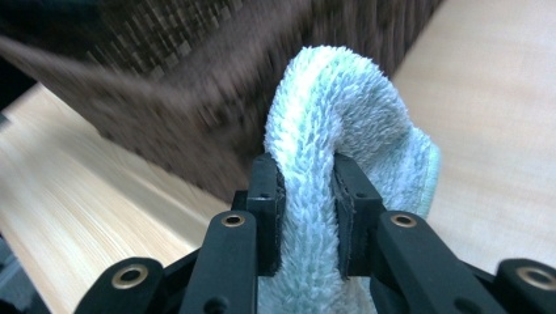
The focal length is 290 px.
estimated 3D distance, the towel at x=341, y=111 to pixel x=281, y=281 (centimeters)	5.6
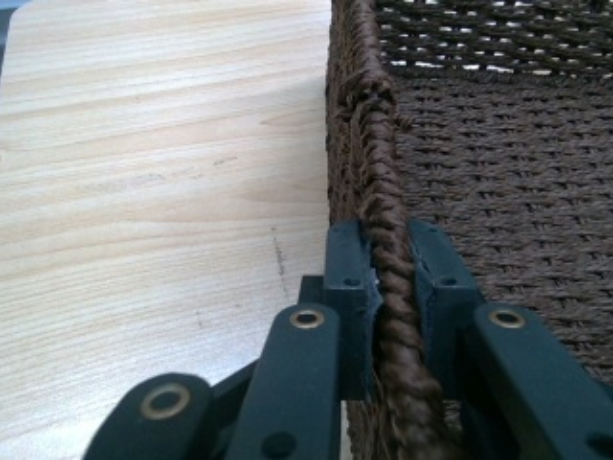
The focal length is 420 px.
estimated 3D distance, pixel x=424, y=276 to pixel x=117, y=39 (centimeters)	32.9
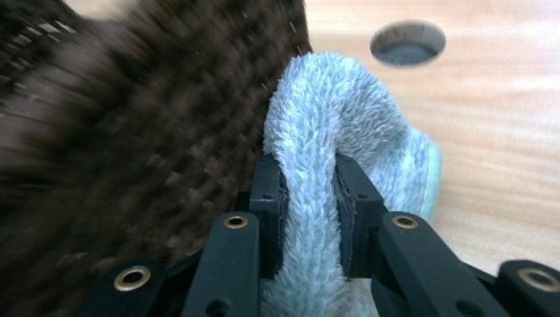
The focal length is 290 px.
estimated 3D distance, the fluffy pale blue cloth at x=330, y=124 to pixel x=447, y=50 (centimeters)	15.3
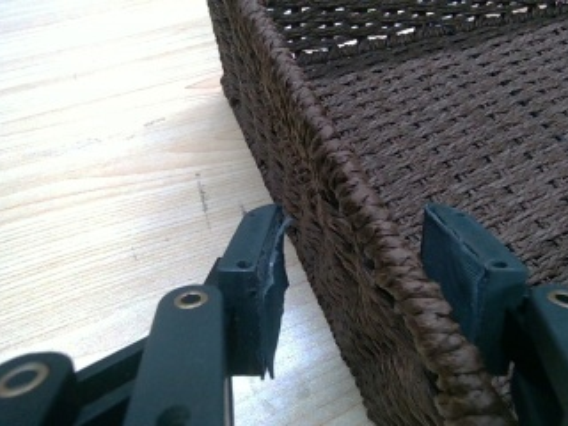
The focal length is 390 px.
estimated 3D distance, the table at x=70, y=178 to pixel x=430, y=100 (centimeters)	23.7
